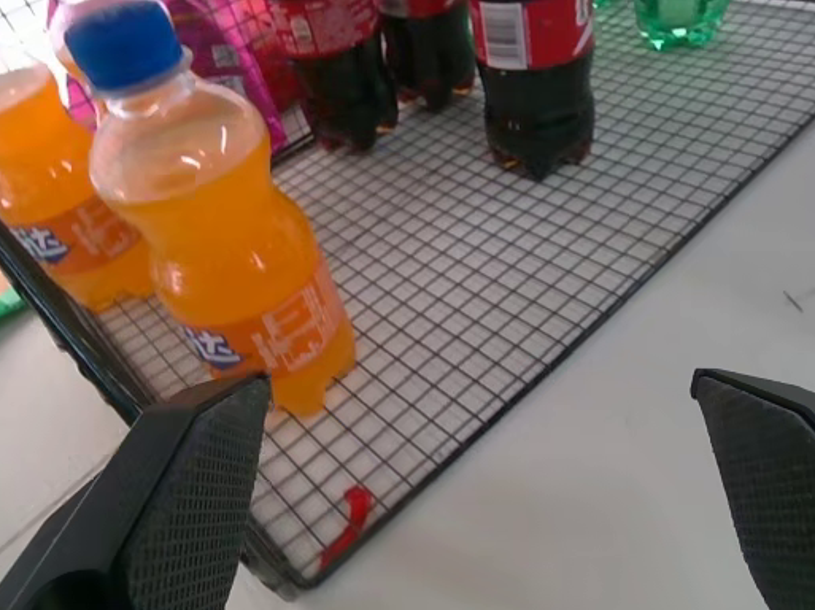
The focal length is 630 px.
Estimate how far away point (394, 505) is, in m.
0.23
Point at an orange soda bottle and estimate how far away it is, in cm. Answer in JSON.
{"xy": [220, 232], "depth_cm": 20.2}
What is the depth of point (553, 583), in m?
0.19
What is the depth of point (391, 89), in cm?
39.2
